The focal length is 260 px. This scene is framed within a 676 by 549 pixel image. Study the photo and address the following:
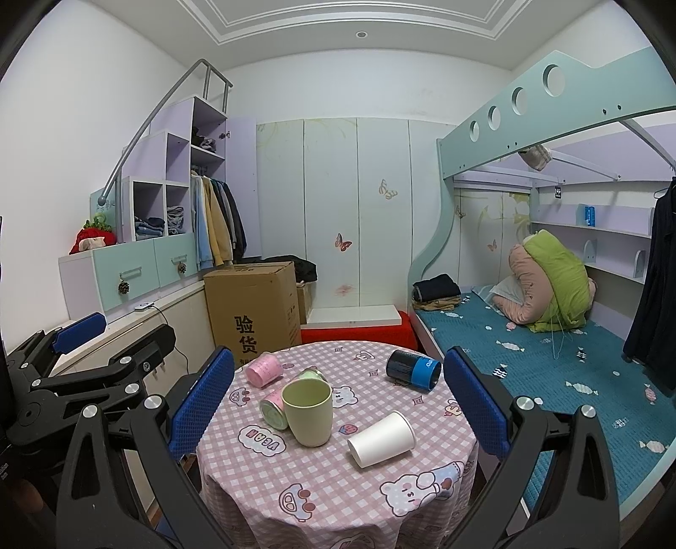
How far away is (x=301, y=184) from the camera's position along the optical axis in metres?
1.86

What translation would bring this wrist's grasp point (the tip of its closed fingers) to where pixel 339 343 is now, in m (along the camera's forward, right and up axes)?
(0.639, 0.006, -0.169)

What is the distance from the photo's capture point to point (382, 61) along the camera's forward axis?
162.6 centimetres

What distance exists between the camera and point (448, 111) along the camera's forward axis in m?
1.69

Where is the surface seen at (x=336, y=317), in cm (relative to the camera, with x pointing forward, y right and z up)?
(183.1, -0.7, -30.1)

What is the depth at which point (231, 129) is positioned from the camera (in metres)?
1.70

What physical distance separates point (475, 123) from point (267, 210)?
155.8 cm

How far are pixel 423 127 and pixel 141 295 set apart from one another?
2.14 metres

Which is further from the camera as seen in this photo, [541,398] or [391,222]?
[391,222]

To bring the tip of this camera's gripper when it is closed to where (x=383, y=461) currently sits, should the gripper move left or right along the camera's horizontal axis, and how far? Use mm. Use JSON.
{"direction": "right", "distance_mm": 71}

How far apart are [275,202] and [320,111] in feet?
2.66

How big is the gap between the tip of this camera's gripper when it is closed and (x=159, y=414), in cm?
9.1

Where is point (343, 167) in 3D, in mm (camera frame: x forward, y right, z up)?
(1827, 43, 796)

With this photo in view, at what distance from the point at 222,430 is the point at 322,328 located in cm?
127.2

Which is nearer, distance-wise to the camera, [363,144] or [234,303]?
[234,303]

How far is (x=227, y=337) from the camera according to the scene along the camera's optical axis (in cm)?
134.1

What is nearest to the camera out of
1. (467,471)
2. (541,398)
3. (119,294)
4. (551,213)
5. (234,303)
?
(467,471)

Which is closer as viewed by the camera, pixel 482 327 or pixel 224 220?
pixel 482 327

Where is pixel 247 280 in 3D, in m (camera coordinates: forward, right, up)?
(1.250, -0.449, -0.029)

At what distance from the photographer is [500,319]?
143.9 centimetres

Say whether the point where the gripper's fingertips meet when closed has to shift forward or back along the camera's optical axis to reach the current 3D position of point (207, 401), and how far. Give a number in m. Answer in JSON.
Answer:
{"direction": "back", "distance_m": 0.042}

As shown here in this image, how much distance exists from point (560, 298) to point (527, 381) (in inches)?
25.52

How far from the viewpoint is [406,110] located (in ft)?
5.63

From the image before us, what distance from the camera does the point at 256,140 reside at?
1.80 meters

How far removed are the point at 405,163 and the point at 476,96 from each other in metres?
1.01

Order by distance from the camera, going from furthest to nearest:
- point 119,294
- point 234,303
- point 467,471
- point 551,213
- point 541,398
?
point 551,213, point 234,303, point 119,294, point 541,398, point 467,471

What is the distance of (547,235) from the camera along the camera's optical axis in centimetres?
129.6
